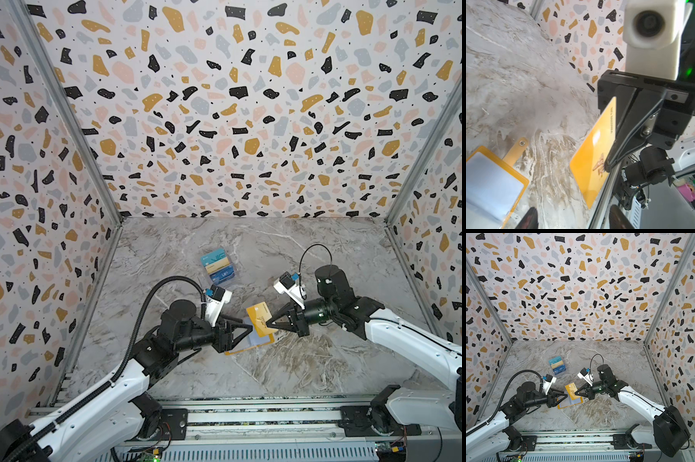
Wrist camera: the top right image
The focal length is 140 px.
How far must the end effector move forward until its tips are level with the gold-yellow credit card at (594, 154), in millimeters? roughly 21 mm
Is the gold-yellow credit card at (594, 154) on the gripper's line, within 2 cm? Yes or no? no
